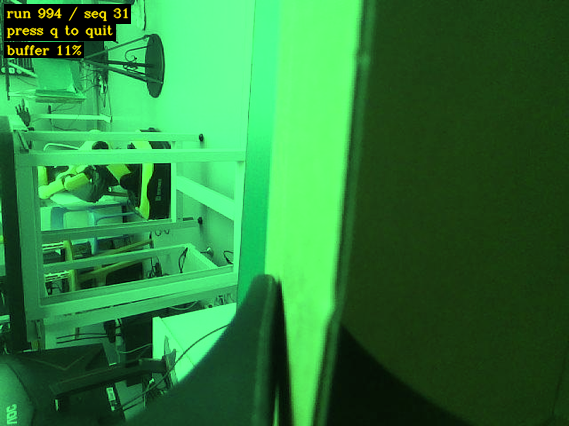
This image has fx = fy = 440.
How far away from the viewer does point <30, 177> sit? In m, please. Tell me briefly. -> The camera is 1.66 m from point <30, 177>.
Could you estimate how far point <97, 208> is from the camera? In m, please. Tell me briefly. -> About 4.10 m from the camera.
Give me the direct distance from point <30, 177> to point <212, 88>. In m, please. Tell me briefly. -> Estimated: 1.55 m.
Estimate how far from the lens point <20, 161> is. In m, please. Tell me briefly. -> Maybe 1.65 m.
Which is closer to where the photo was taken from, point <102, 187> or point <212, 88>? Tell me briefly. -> Pretty sure it's point <212, 88>.
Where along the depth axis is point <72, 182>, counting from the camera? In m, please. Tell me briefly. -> It's roughly 3.85 m from the lens.
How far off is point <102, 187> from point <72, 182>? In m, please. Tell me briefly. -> About 0.24 m, straight-line.
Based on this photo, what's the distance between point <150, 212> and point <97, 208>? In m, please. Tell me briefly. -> Somewhere around 0.78 m.
